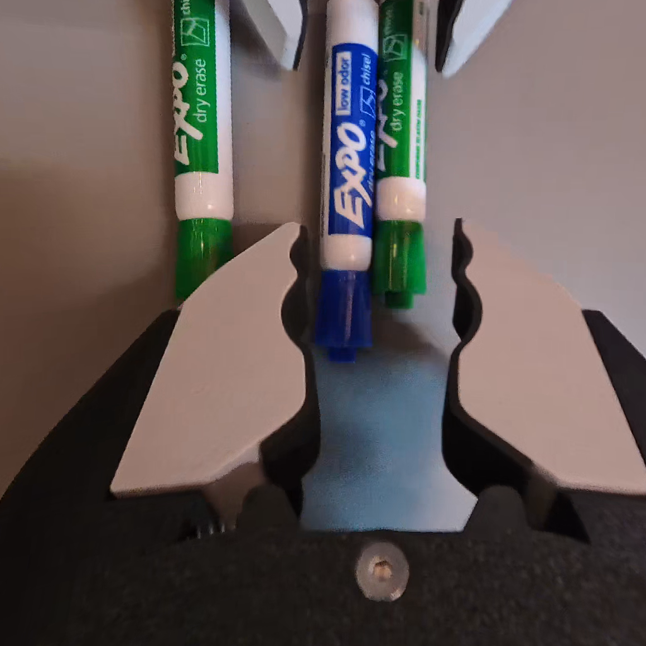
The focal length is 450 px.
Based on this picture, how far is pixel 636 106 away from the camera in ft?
0.507

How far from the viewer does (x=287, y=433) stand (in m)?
0.074

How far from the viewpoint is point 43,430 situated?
152mm

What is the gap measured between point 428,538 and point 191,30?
0.488 ft

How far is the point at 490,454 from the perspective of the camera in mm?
69

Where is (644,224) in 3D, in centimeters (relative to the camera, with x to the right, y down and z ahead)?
(12.6, -3.9, 15.6)

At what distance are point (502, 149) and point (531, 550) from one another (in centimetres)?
14.4

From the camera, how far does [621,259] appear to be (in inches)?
6.13

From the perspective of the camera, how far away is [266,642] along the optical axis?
5.1 cm

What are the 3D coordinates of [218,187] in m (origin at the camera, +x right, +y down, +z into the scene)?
(-0.030, -0.043, 0.137)

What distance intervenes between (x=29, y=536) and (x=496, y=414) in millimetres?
65

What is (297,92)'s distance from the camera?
5.99 inches

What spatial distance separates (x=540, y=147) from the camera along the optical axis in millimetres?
154

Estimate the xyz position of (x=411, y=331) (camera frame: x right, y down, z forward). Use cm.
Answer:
(3.2, 0.1, 15.5)

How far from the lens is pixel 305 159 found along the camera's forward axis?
15.3 centimetres
